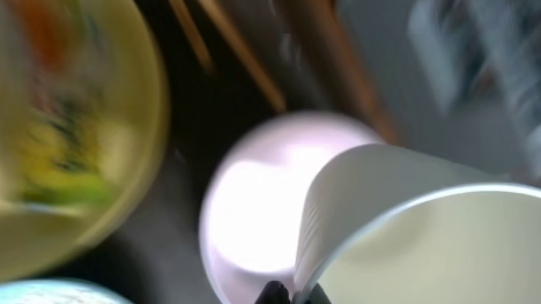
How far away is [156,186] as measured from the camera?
0.21 m

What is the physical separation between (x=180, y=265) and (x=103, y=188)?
0.06 meters

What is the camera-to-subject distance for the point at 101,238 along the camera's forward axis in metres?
0.20

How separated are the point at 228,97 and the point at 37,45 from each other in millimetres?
99

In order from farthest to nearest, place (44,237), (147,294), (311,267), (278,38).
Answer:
1. (278,38)
2. (147,294)
3. (44,237)
4. (311,267)

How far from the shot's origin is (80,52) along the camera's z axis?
0.645 feet

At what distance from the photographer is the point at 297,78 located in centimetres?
24.2

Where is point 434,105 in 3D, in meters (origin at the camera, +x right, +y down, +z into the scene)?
(0.098, -0.028, 0.221)

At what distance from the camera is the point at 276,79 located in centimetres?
23.7

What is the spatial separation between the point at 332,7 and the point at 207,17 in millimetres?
83

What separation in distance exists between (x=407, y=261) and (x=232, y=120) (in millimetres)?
129

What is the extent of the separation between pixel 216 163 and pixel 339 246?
155mm

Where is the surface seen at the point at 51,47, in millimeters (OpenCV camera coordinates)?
(-109, -52, 194)

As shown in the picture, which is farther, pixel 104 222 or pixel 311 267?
pixel 104 222

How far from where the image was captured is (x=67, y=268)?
7.84 inches

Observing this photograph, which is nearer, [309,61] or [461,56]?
[461,56]

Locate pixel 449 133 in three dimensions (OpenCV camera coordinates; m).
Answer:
(0.108, -0.011, 0.222)

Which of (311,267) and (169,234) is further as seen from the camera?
(169,234)

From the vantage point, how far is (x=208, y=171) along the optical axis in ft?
0.73

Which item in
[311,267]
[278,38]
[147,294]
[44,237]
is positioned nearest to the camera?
[311,267]

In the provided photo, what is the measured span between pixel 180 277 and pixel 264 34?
0.507 feet

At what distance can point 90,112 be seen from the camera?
197 millimetres

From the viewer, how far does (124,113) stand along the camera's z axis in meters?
0.20
